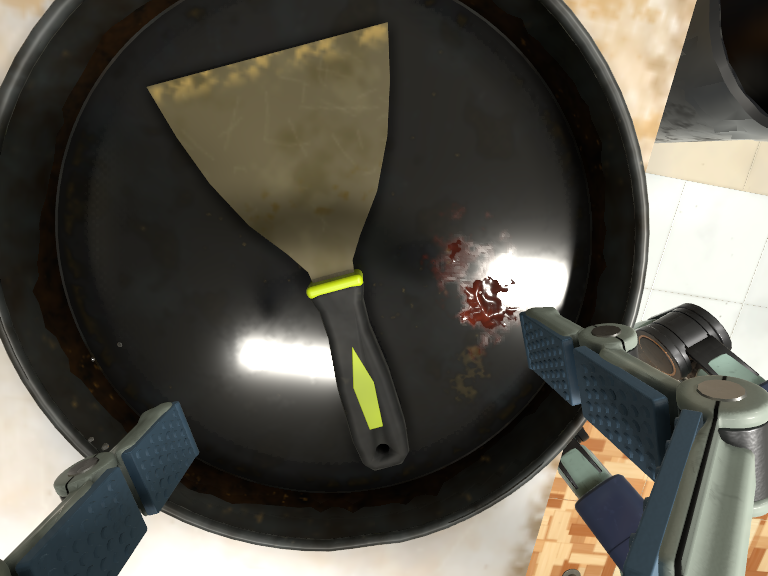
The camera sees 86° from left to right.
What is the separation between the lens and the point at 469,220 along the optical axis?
0.233 metres

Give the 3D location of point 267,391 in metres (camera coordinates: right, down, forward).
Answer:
(-0.071, 0.063, 0.249)

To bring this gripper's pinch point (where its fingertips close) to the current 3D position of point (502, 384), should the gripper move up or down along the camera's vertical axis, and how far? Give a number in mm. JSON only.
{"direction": "down", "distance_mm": 22}

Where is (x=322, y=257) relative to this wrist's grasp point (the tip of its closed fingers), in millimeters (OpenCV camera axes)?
(-22, -55, 56)

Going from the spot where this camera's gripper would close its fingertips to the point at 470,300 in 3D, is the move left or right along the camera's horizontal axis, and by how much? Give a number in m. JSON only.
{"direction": "right", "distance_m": 0.062}

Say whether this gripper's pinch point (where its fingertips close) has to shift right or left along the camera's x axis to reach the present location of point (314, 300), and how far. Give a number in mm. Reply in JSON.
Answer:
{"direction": "left", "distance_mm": 26}

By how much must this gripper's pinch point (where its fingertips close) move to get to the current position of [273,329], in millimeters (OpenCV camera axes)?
(-54, -14, 75)

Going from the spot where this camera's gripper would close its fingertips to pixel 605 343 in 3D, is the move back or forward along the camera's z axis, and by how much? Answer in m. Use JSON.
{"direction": "back", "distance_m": 0.045}

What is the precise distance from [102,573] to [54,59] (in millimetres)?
202

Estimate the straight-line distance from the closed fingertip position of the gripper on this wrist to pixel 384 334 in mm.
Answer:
81

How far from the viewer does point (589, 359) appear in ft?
0.380

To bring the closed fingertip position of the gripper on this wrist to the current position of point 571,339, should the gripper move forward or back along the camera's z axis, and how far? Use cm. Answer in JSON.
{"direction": "back", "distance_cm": 3.5}

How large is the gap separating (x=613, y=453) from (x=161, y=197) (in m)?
1.441

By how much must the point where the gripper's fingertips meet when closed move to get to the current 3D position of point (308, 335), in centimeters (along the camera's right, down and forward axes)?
(-3.4, -1.0, 7.7)

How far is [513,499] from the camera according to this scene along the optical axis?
0.282 meters

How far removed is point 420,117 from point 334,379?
15.8 centimetres

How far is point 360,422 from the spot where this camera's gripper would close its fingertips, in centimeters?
7.9

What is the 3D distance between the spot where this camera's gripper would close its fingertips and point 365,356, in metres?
0.060

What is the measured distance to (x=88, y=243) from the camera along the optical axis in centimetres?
22.3

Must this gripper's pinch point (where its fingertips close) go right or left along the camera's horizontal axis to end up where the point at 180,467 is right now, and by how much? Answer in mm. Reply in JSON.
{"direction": "left", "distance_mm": 64}
